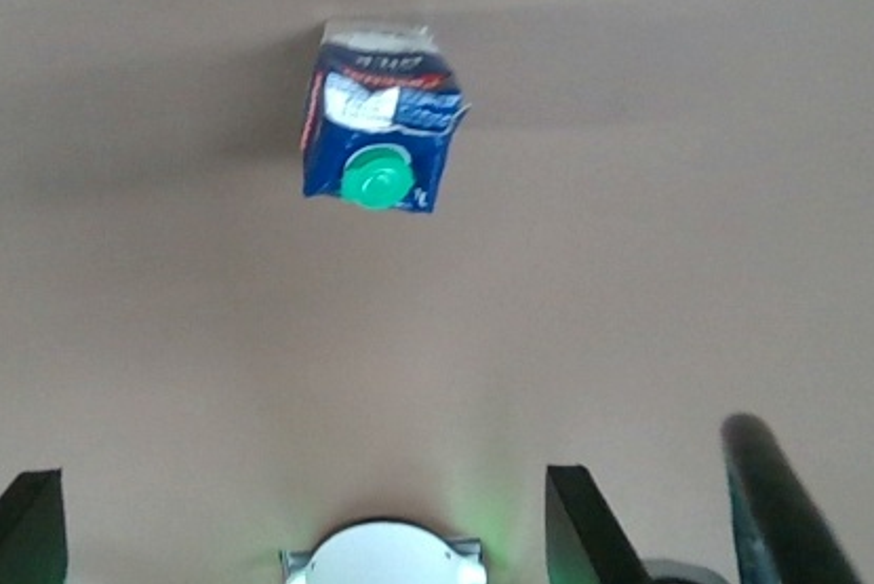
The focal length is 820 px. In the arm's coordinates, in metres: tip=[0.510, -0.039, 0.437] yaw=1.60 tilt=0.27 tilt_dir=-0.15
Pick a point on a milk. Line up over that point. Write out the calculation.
Milk: at (384, 127)
Going straight down, the gripper lands at: (353, 129)
Offset right in the image ≈ 0.014 m
Offset up in the image ≈ 0.001 m
Image right, in the arm's axes = (cos(yaw), sin(yaw)) = (cos(1.60), sin(1.60)) = (-0.029, 1.000)
Image up, in the arm's axes = (-sin(yaw), cos(yaw)) = (-1.000, -0.029)
Move = offset right * image right + offset up * image up = 0.014 * (-0.029, 1.000) + 0.001 * (-1.000, -0.029) = (-0.001, 0.014) m
Goal = tip + move = (0.510, -0.039) + (-0.001, 0.014) = (0.509, -0.025) m
Length of the move = sqrt((-0.001)^2 + 0.014^2) = 0.014 m
Lined up to begin with (within 0.02 m)? 0.014 < 0.02, so yes
